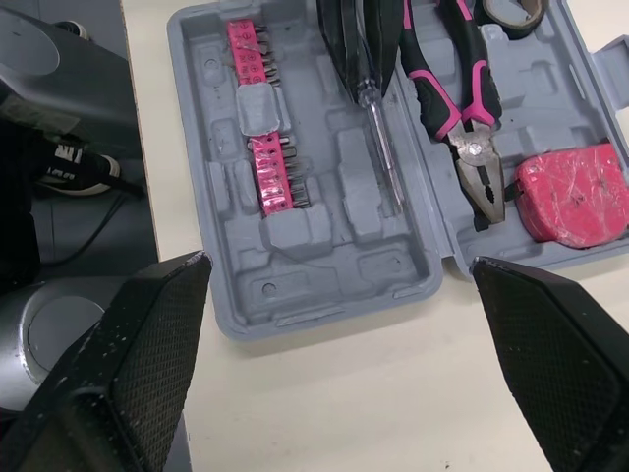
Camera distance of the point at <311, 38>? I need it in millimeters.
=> 237
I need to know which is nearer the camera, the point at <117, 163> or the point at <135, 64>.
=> point at <135, 64>
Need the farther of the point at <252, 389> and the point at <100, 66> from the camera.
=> point at <100, 66>
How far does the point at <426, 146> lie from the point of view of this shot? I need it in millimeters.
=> 215
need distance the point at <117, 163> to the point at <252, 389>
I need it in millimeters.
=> 786
